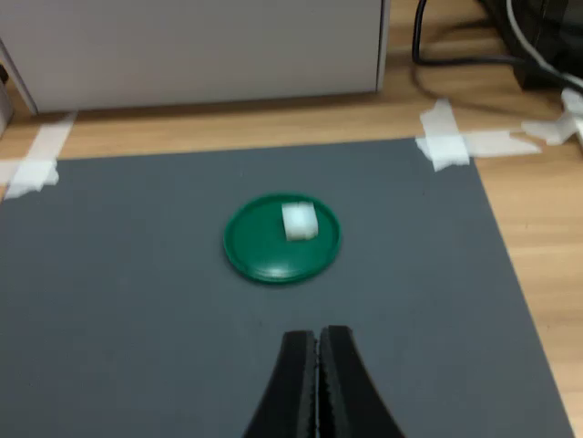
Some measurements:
- Of point <248, 42> and the white terminal near <300, 223>, which lies nearer to the camera? Answer in a sentence.
- Between point <248, 42> and the white terminal near <300, 223>, the one closer to the camera is the white terminal near <300, 223>.
- Of the green lid near <281, 239> and point <335, 347>, which lies nearer to the camera? Answer in a sentence.
- Between the green lid near <281, 239> and point <335, 347>, the one closer to the camera is point <335, 347>.
- Of point <459, 303> and point <469, 133>, which lies nearer to the camera? Answer in a sentence.
- Between point <459, 303> and point <469, 133>, the one closer to the camera is point <459, 303>.
- Of point <181, 61> and point <422, 35>, which lies nearer to the camera? Answer in a sentence.
- Between point <181, 61> and point <422, 35>, the one closer to the camera is point <181, 61>.
- How far away does point <471, 195> sit from the point where this was shot? Answer in a sentence.
- The distance from the camera to point <471, 195> is 43.5 cm.
